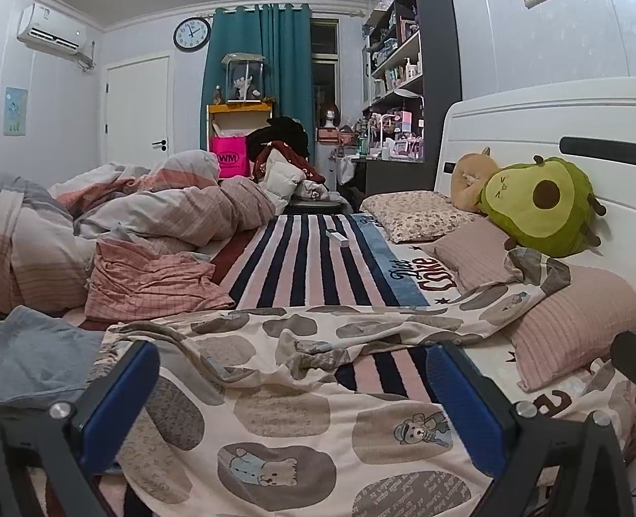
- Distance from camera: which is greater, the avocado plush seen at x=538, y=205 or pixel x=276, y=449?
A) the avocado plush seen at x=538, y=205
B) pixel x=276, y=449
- A)
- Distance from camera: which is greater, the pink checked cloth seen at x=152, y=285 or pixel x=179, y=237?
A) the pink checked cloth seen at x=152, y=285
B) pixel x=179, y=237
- B)
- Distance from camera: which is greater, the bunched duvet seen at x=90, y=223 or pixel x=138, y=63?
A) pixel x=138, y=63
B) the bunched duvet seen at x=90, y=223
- A)
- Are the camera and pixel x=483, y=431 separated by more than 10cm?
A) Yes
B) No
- B)
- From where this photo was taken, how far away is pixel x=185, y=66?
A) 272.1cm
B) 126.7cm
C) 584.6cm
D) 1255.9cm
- A)
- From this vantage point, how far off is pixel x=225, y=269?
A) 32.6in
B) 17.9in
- A)
